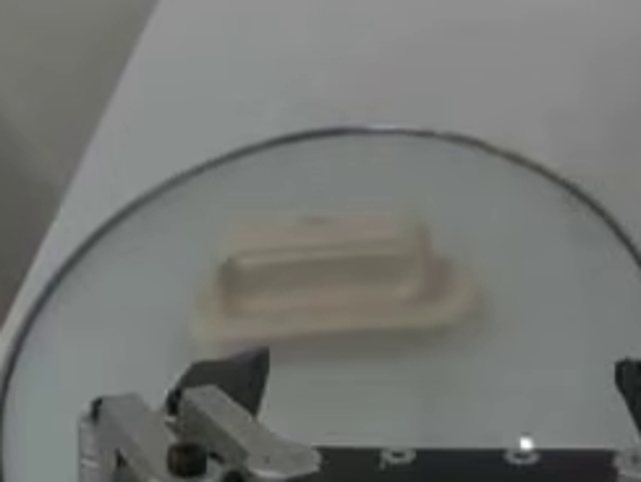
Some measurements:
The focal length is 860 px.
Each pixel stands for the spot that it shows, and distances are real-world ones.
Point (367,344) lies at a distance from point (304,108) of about 177 millimetres.
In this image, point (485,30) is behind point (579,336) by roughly 178 millimetres.
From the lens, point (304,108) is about 494 millimetres away.
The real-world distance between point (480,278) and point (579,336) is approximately 52 millimetres.
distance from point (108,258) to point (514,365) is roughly 198 millimetres
